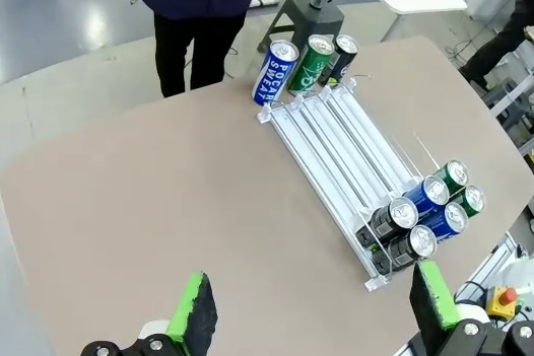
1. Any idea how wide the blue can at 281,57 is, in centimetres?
Best guess: 4.9 centimetres.
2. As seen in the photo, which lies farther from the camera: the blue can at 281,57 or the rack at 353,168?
The rack is deeper.
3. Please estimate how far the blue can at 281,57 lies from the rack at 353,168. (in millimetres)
Close to 251 millimetres.
